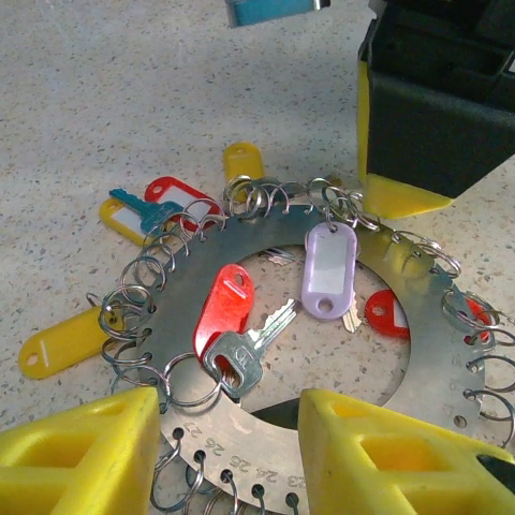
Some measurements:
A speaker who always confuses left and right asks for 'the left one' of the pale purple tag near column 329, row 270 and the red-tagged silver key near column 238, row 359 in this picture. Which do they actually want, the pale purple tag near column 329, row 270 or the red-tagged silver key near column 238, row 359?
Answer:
the pale purple tag
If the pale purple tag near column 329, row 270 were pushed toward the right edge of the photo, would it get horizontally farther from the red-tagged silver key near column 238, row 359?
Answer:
yes
